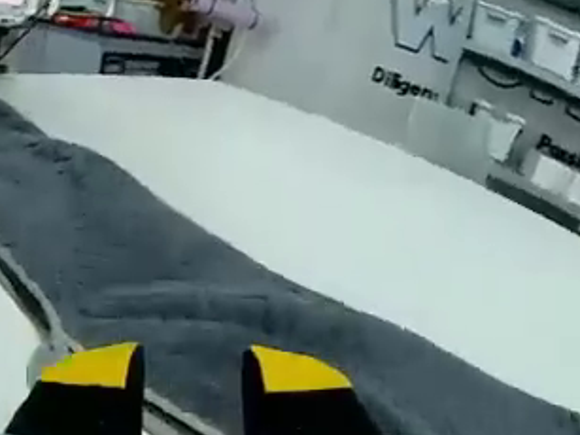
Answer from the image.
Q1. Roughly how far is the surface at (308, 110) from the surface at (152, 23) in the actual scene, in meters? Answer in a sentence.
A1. The distance of the surface at (308, 110) from the surface at (152, 23) is about 1.355 meters.

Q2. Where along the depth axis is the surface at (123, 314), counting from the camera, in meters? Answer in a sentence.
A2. By my estimate, the surface at (123, 314) is 0.221 meters from the camera.

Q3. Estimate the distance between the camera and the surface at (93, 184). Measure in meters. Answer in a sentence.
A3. The depth at the surface at (93, 184) is 0.310 meters.

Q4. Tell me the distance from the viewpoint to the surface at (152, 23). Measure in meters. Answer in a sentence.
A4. Measured from the camera, the surface at (152, 23) is 2.575 meters away.

